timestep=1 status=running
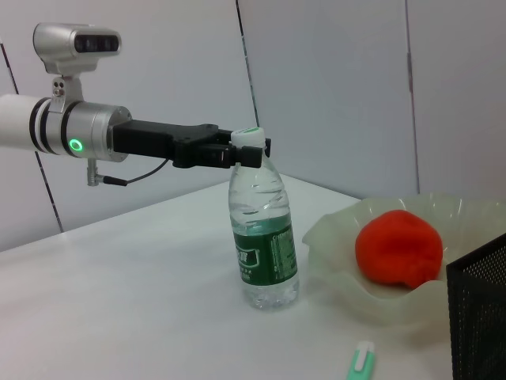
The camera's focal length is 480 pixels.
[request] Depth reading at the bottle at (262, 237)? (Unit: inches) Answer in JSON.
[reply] {"answer_in": 18.1}
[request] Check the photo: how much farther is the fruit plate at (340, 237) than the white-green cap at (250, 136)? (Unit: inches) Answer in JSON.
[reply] {"answer_in": 3.2}
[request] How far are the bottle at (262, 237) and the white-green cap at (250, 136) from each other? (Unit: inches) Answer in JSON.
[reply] {"answer_in": 3.8}
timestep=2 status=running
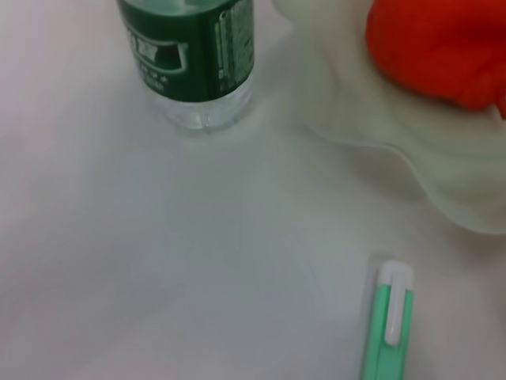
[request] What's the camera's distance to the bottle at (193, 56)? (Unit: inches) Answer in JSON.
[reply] {"answer_in": 8.0}
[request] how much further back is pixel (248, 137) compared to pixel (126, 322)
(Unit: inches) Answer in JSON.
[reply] {"answer_in": 1.8}
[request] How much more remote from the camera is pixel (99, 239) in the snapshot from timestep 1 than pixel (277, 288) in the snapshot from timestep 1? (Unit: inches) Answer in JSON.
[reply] {"answer_in": 10.9}
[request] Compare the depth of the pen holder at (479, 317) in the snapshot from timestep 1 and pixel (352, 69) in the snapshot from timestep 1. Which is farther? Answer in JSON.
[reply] {"answer": "pixel (352, 69) in the snapshot from timestep 1"}
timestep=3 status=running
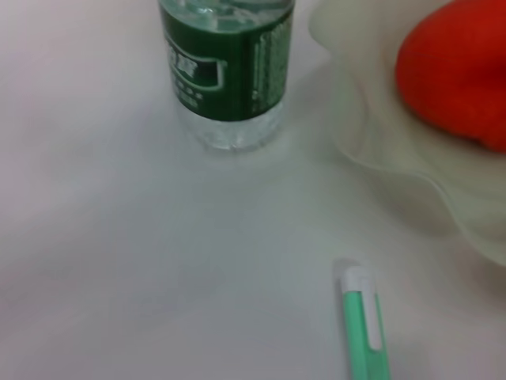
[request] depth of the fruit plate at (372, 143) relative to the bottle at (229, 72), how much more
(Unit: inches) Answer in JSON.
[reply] {"answer_in": 2.2}
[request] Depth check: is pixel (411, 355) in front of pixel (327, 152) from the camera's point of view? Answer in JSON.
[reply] {"answer": true}
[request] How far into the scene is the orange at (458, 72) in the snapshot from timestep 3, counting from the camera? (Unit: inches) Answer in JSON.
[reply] {"answer_in": 9.2}
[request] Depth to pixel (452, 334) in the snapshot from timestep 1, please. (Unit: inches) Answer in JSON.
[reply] {"answer_in": 11.6}
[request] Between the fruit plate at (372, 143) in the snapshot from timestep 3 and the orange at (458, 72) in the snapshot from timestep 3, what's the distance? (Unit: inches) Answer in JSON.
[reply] {"answer_in": 2.2}
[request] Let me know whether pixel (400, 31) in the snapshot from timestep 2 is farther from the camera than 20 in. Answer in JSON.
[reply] {"answer": false}
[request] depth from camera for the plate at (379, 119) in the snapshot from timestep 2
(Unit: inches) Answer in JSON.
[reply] {"answer_in": 10.2}
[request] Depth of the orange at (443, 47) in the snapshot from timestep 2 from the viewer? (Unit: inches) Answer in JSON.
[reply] {"answer_in": 9.2}
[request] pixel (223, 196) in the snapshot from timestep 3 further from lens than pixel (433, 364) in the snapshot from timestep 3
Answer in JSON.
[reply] {"answer": true}
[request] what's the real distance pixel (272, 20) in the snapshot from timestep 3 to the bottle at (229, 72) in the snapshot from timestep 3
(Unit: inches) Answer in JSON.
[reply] {"answer_in": 1.1}
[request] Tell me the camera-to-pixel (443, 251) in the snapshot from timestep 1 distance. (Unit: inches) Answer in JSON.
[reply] {"answer_in": 20.4}
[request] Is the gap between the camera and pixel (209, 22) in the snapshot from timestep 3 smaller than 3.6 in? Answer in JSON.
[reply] {"answer": false}
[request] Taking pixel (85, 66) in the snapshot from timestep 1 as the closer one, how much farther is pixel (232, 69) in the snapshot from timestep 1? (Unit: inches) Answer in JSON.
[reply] {"answer_in": 17.3}
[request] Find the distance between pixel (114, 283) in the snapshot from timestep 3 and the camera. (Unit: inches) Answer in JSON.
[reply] {"answer_in": 8.6}
